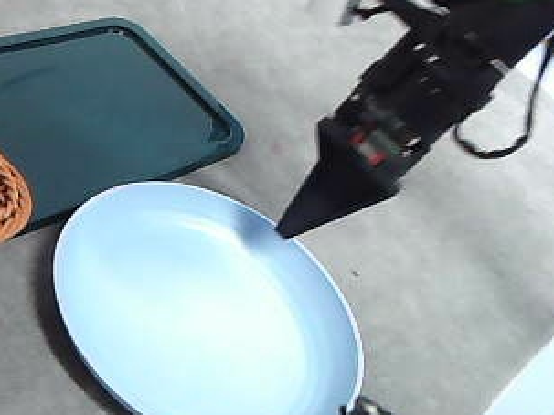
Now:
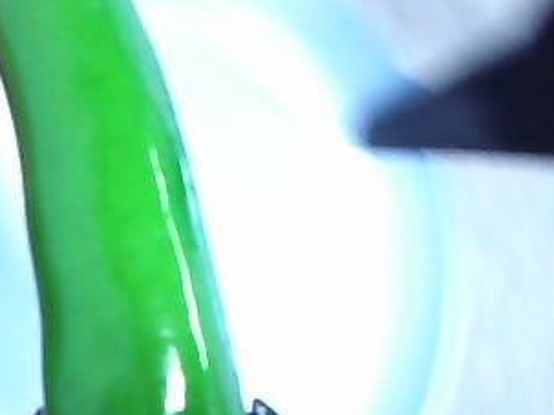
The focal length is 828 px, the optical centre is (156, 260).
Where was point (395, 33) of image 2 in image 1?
hidden
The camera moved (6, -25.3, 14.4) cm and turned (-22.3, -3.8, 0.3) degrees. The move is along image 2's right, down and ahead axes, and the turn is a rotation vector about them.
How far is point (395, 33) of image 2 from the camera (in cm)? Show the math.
Match in image 1: hidden, so can't triangulate
Estimated depth ~ 47.2 cm
